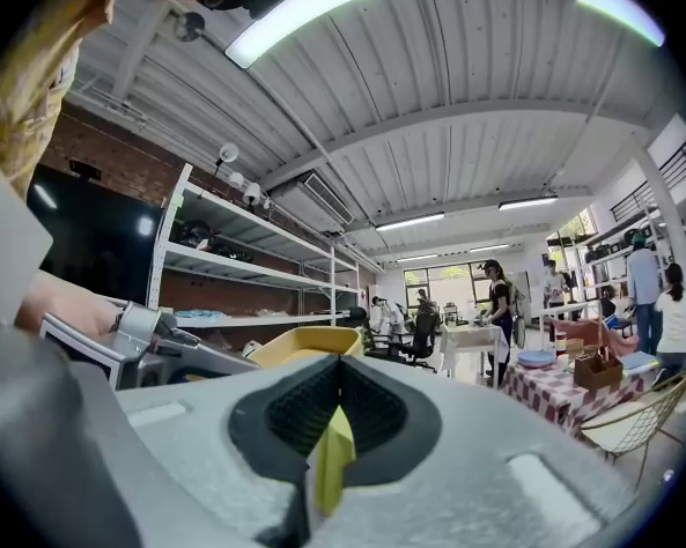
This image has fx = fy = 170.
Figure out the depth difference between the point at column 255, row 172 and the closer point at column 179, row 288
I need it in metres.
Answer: Around 0.9 m, I think.
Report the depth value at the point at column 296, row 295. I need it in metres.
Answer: Its depth is about 2.8 m.
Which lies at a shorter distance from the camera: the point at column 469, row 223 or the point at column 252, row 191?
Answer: The point at column 252, row 191.
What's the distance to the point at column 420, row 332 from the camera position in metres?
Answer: Around 2.6 m.
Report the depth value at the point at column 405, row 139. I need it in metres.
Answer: About 1.8 m from the camera.
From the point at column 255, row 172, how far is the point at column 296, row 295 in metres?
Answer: I'd say 2.0 m.
